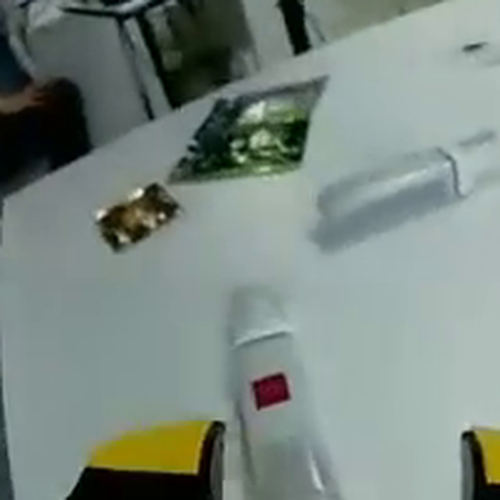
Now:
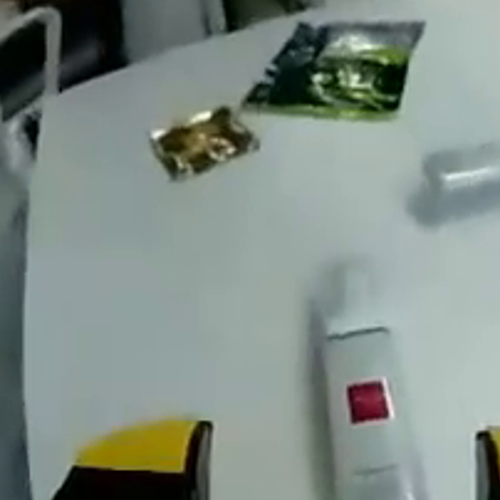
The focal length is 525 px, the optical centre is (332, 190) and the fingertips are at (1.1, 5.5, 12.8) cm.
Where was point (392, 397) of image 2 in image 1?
[293, 384]
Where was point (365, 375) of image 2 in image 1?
[268, 370]
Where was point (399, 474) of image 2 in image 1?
[301, 444]
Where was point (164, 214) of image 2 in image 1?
[109, 281]
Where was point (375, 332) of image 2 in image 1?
[276, 337]
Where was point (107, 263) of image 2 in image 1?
[66, 327]
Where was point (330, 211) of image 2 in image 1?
[246, 254]
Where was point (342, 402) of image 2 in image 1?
[249, 394]
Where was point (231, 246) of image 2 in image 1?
[165, 296]
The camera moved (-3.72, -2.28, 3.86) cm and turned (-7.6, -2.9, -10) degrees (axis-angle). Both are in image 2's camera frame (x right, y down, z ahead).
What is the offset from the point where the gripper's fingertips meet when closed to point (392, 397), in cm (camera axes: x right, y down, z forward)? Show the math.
Same point in image 1: (293, 384)
Lens distortion: too large to triangulate
Depth ≈ 16.6 cm
Right of the camera ≈ 2.0 cm
Down from the camera ≈ 7.0 cm
From the fingertips = (right, down, depth) - fingertips = (2.0, 7.0, 16.6) - (1.1, 5.5, 12.8) = (0.9, 1.5, 3.8) cm
Between the fingers? no
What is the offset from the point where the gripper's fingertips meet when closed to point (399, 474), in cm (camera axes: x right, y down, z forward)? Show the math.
Same point in image 1: (301, 444)
Lens distortion: too large to triangulate
Depth ≈ 14.5 cm
Right of the camera ≈ 2.1 cm
Down from the camera ≈ 8.8 cm
From the fingertips = (right, down, depth) - fingertips = (2.1, 8.8, 14.5) - (1.1, 5.5, 12.8) = (1.0, 3.3, 1.7) cm
Between the fingers? no
